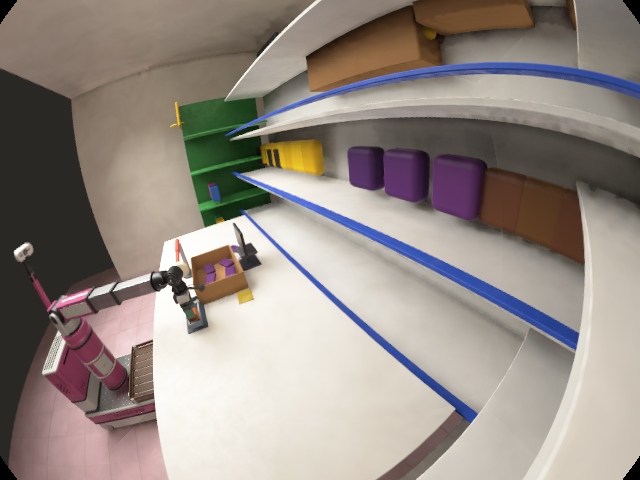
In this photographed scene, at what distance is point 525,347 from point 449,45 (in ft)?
3.65

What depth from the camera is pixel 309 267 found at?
1.50 meters

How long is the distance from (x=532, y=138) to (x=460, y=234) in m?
0.47

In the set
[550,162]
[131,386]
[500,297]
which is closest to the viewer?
[500,297]

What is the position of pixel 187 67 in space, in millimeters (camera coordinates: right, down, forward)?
(-1799, -2343, 2182)

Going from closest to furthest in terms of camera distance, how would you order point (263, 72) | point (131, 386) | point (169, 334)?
point (169, 334) < point (131, 386) < point (263, 72)

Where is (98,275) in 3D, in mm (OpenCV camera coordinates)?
(-4066, 652, 2859)

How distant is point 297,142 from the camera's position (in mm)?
1662

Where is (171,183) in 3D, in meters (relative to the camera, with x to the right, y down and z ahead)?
(-2.044, -0.778, 2.690)

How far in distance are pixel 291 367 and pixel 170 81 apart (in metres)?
3.49

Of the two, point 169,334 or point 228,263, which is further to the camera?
point 228,263

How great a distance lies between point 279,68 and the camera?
136.4 cm

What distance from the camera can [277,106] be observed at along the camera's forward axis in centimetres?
212.4

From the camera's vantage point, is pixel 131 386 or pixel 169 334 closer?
pixel 169 334

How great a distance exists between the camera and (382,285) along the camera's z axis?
1255mm

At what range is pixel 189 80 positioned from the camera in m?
2.28

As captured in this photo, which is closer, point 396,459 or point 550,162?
point 396,459

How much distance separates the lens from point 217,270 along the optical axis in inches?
53.73

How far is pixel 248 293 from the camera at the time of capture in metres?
1.14

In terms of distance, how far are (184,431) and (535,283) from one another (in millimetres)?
1153

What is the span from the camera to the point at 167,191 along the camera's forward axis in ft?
8.84

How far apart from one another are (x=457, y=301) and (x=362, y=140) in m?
1.07

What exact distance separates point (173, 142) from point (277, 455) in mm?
3370
